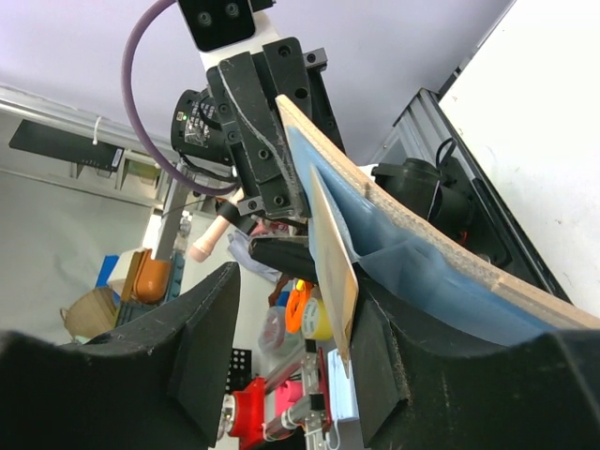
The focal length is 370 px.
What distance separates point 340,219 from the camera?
~0.12 m
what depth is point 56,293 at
~2.33 m
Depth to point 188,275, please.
~2.60 m
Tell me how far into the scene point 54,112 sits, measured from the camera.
~0.64 m
